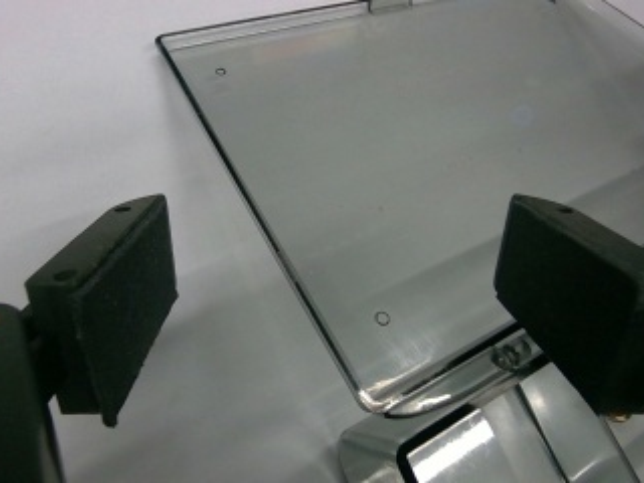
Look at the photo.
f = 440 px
The point at (x=614, y=43) is how far from the camera? 8.1in.
The point at (x=127, y=429) is how far from the camera? 4.1in.
The point at (x=417, y=429) is how far from the camera? 3.0in.
The point at (x=570, y=439) is how far from the camera? 5.3in.
The point at (x=409, y=192) is how far from the camera? 5.8in.
The point at (x=292, y=117) is how far from the camera? 5.7in.
